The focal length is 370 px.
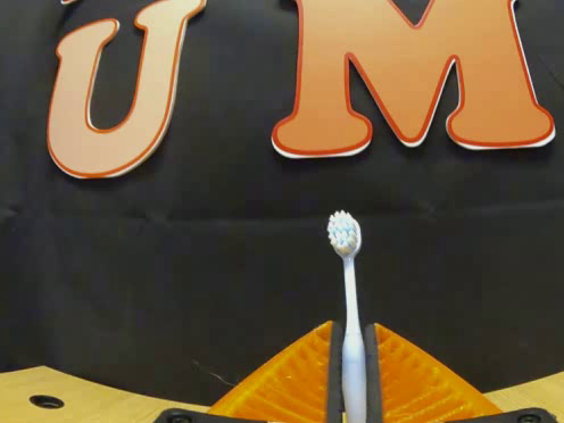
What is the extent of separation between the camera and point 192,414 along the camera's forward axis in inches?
3.00

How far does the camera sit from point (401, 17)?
1.385 ft

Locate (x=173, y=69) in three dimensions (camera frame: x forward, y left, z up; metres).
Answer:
(0.483, 0.169, 0.227)

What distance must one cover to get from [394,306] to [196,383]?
314mm

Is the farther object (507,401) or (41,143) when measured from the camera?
(41,143)

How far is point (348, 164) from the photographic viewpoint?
442mm

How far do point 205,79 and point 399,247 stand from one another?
37.0 cm

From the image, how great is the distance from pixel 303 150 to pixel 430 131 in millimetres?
166

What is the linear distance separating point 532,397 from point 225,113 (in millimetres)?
628

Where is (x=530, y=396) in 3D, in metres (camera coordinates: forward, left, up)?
(0.364, -0.324, -0.320)

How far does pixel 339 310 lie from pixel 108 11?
67.6cm

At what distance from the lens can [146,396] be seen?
488 mm

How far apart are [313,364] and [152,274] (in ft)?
1.377

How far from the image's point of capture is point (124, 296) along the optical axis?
490mm

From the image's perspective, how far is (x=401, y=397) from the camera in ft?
0.291

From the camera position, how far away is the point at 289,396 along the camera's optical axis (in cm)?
9.4

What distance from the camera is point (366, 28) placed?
0.431 meters

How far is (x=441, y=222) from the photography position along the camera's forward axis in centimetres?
42.3

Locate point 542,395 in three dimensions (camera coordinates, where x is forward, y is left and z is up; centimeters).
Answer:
(35.2, -33.8, -31.8)
